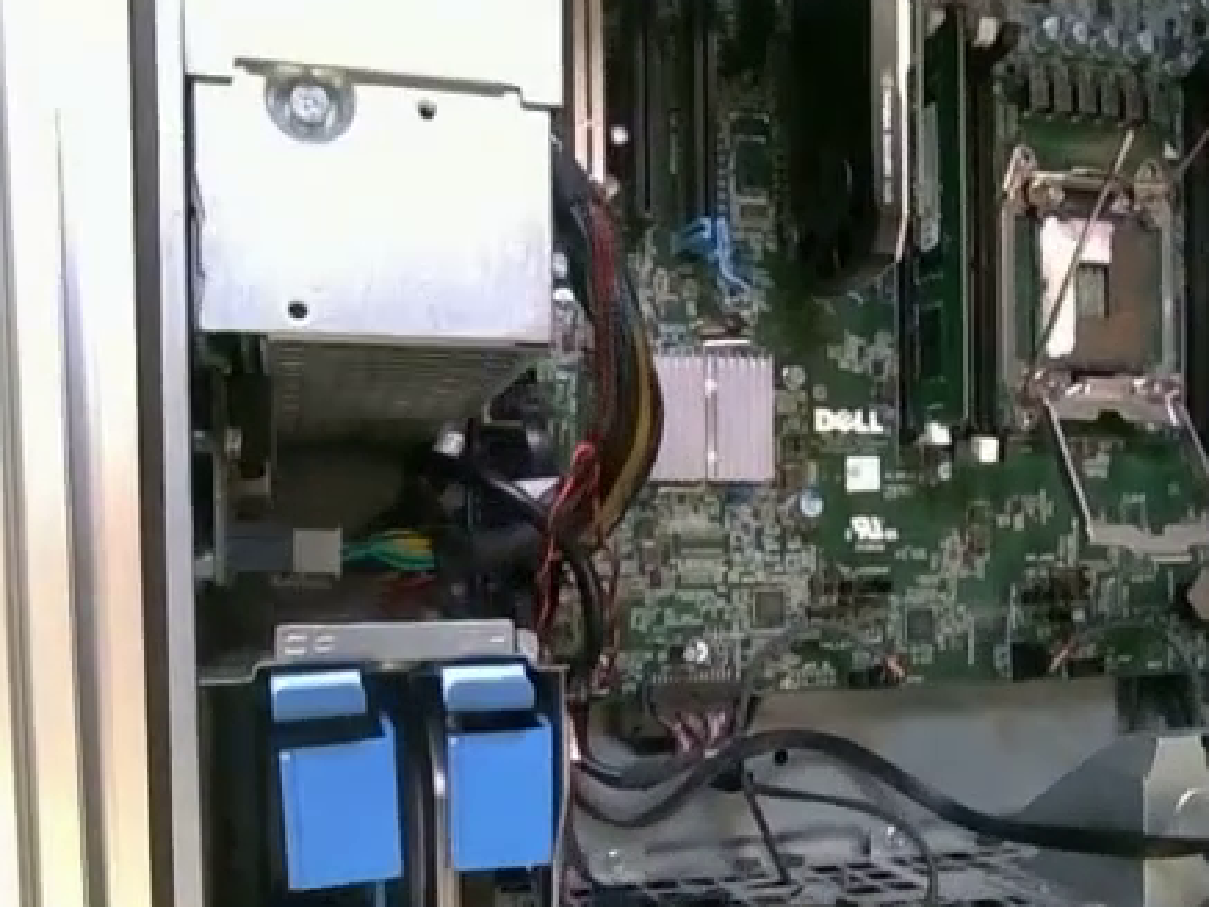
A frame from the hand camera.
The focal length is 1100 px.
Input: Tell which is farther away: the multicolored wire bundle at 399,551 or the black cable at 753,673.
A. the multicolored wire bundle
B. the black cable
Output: B
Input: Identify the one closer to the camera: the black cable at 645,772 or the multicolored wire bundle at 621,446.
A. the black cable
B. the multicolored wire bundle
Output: B
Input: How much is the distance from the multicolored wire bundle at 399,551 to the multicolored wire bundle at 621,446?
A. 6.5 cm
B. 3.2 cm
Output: A
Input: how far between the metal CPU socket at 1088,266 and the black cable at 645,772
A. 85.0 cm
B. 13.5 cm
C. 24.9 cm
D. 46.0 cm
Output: C
